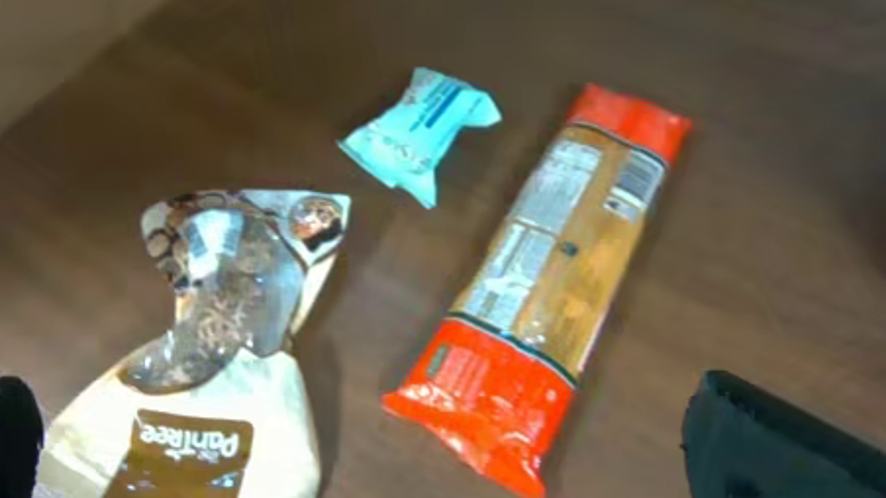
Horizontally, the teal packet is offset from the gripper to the right.
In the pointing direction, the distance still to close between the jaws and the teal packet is 13.7 in.
